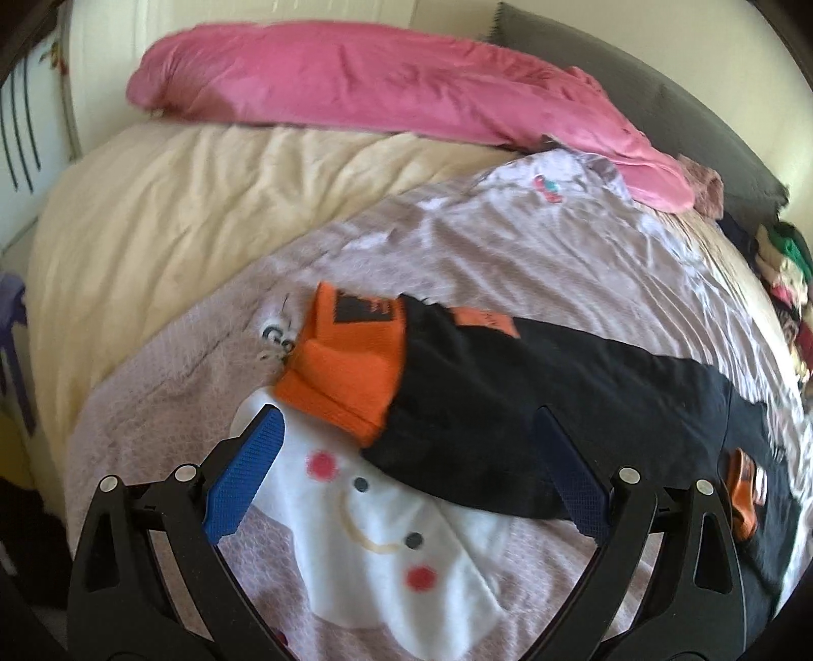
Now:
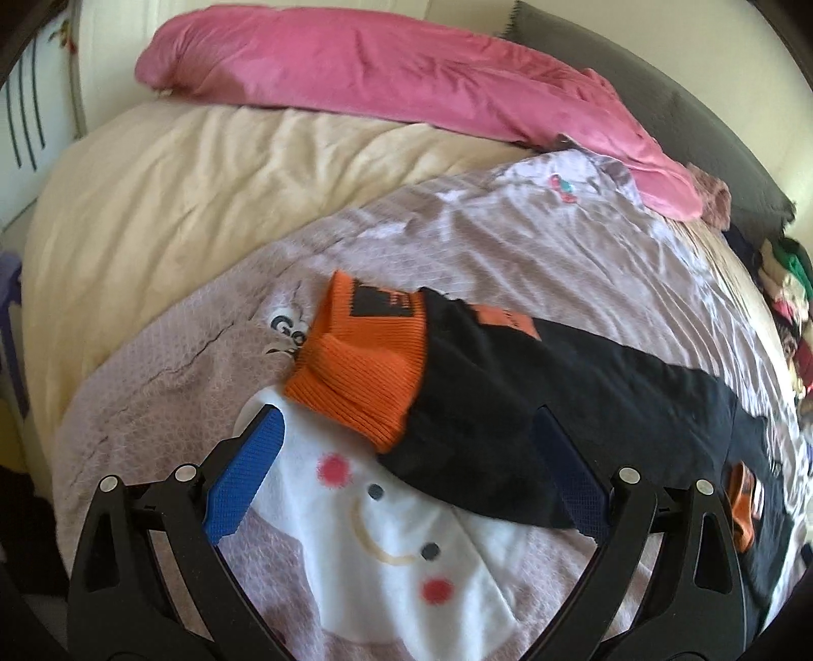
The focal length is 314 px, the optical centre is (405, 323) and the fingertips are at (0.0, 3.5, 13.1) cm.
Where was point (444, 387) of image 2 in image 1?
[423, 386]
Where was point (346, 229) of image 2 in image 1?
[332, 242]
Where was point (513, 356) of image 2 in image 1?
[492, 356]
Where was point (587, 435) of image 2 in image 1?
[569, 428]
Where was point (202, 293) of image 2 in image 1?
[200, 309]
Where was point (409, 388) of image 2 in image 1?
[389, 388]
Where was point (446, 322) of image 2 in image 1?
[424, 325]
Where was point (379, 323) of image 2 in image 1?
[361, 329]
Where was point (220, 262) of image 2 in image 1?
[215, 279]
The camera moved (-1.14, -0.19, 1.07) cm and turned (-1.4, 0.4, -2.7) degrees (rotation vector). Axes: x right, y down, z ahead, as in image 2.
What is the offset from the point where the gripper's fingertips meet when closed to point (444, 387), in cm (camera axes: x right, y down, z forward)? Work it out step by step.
Match in image 1: (423, 386)
Lens distortion: small
Without the rotation = (423, 386) rotated by (1.4, -0.4, 2.7) degrees = (418, 379)
Parallax in x = 418 − 444 = -26 px
Pixels from centre = 418 − 405 = 13 px
Depth = (focal length × move right − pixels from centre × move ahead) / parallax = (314 × (-1.14) − 13 × 1.07) / (-26) = (-357.96 − 13.91) / (-26) = -371.87 / (-26) = 14.3 cm
Right of the camera = (x − centre x) × depth / focal length = (444 − 405) × 14.3 / 314 = 1.8 cm
Down from the camera = (y − centre y) × depth / focal length = (387 − 323) × 14.3 / 314 = 2.9 cm
From the fingertips = (right, down, depth) − fingertips = (1.8, 2.9, 14.3) − (0.0, 3.5, 13.1) = (1.8, -0.6, 1.2) cm
Would closing now pinch that exact spot? maybe
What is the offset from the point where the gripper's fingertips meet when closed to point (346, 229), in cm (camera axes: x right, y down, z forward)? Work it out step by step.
Match in image 1: (332, 242)
Lens distortion: small
Without the rotation = (332, 242) rotated by (1.4, -0.4, 2.7) degrees = (333, 230)
Parallax in x = 333 − 346 = -13 px
Pixels from centre = 333 − 405 = -72 px
Depth = (focal length × move right − pixels from centre × move ahead) / parallax = (314 × (-1.14) − (-72) × 1.07) / (-13) = (-357.96 − (-77.04)) / (-13) = -280.92 / (-13) = 21.6 cm
Right of the camera ≈ -4.2 cm
Down from the camera ≈ -6.8 cm
From the fingertips = (right, down, depth) − fingertips = (-4.2, -6.8, 21.6) − (0.0, 3.5, 13.1) = (-4.2, -10.3, 8.5) cm
Would closing now pinch that exact spot? no
